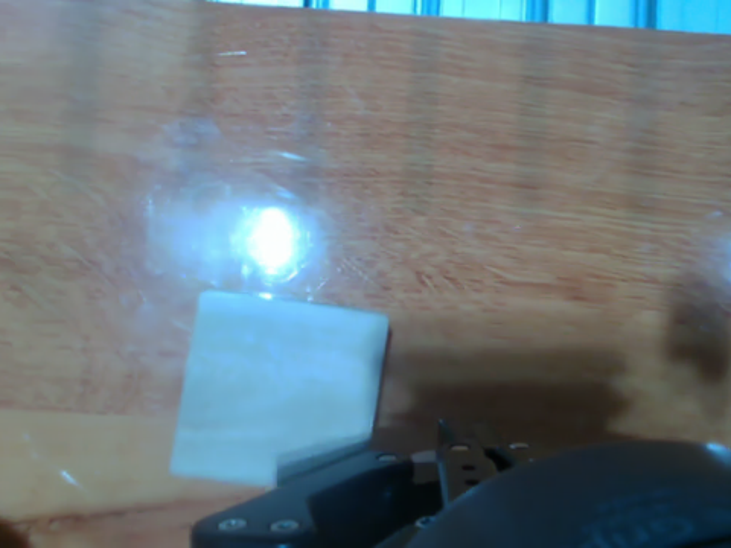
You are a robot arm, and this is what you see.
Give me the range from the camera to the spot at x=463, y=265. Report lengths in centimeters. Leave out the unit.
27.8
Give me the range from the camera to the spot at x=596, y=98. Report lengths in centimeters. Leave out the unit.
28.5
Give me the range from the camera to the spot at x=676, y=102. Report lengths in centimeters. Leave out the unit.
28.6
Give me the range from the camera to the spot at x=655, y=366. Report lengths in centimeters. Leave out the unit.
28.0
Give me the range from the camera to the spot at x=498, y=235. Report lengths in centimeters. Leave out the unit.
27.9
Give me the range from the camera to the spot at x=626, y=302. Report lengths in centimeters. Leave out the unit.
28.0
